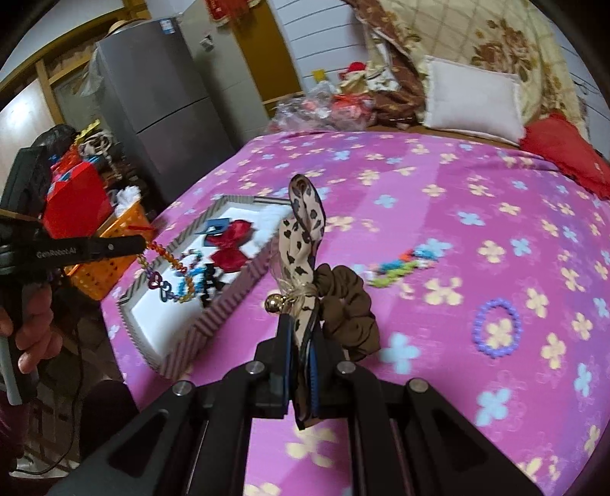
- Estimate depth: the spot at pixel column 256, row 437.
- Approx. 16.5 cm.
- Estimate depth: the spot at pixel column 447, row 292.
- Approx. 22.4 cm.
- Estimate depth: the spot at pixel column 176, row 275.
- Approx. 38.4 cm.
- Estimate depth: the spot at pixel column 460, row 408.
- Approx. 13.4 cm.
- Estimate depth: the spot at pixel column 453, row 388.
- Approx. 15.1 cm.
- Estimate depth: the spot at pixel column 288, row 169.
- Approx. 59.2 cm.
